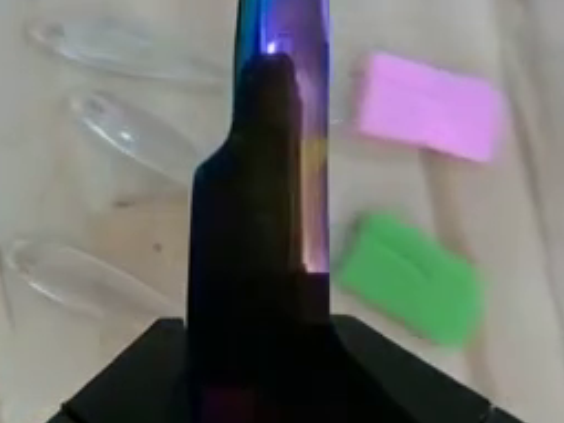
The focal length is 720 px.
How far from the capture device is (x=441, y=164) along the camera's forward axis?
0.968 feet

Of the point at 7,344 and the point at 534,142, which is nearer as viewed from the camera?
the point at 7,344

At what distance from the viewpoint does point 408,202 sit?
0.290 meters

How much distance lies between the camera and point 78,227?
25.3 cm

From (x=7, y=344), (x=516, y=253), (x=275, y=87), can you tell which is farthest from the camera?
(x=516, y=253)

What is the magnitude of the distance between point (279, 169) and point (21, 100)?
0.182 meters

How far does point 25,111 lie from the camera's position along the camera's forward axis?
0.818 ft

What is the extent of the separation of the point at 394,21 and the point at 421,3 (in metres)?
0.014

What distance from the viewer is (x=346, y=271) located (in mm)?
277

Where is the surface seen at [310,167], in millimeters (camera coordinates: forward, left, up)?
(98, -4, 6)

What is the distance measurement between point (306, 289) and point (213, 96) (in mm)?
182

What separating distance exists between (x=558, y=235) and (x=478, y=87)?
0.229 ft

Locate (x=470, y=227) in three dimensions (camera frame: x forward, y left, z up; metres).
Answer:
(0.298, -0.074, -0.006)

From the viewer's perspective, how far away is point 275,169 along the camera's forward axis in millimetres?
96

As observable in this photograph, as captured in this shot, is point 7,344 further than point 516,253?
No

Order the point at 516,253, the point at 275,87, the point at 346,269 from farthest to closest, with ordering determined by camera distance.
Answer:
the point at 516,253 → the point at 346,269 → the point at 275,87

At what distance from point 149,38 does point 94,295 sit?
0.315ft

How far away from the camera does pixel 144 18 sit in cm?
26.3

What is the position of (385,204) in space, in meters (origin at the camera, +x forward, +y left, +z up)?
(0.288, -0.040, 0.002)

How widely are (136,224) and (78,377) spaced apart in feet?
0.192

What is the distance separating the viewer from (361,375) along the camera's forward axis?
8.7 cm

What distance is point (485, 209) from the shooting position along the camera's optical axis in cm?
30.0

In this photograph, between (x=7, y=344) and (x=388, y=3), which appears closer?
(x=7, y=344)
